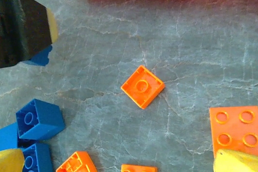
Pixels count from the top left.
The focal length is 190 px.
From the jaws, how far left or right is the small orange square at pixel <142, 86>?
right by 23 mm
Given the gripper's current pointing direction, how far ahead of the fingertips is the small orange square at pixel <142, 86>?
~101 mm
